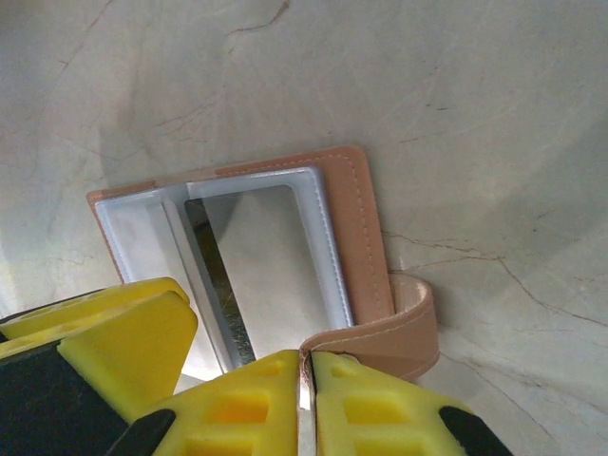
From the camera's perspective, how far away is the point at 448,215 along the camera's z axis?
3.88 inches

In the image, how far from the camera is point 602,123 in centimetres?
7.4

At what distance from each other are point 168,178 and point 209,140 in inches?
1.32

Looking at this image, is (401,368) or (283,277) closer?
(401,368)

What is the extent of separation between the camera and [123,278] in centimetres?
19.5

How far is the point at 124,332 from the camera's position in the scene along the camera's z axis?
10.1 cm

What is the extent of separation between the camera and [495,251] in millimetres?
95

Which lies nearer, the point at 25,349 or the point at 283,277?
the point at 25,349

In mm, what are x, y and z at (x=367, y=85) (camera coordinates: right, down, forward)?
(18, -38, 98)

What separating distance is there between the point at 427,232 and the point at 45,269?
0.304 meters

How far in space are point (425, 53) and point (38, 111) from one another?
0.211m

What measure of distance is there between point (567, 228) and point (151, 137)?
14.8 cm

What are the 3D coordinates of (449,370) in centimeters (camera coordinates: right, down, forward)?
(4.7, 4.4, 11.5)

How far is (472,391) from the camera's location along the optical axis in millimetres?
114

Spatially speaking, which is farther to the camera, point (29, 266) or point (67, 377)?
point (29, 266)

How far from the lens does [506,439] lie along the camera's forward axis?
0.371 feet

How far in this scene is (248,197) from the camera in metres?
0.123
